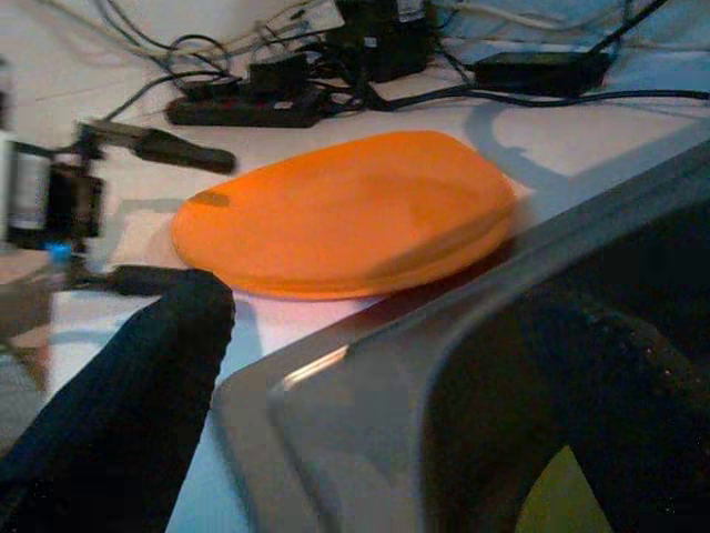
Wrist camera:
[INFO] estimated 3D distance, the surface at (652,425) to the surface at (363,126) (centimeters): 47.0
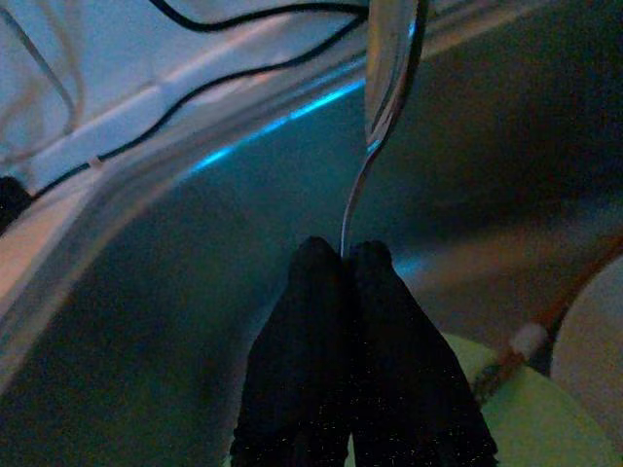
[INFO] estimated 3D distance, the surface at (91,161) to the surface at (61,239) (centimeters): 11.9
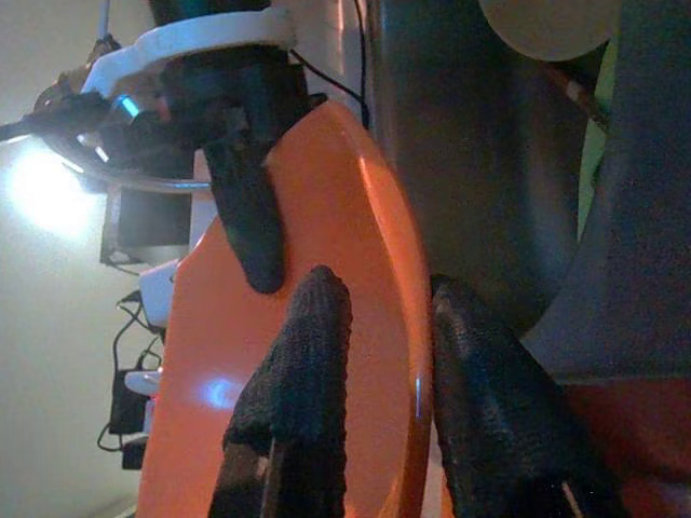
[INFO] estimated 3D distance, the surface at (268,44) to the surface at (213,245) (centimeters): 9.6
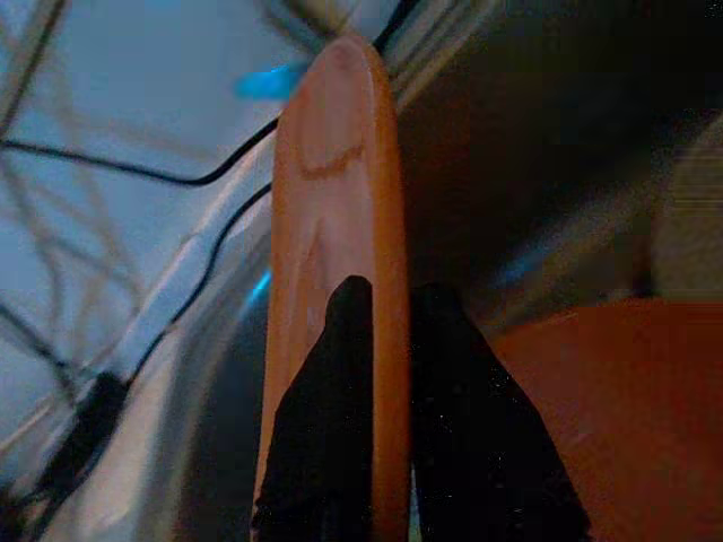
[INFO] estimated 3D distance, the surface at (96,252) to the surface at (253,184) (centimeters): 15.9
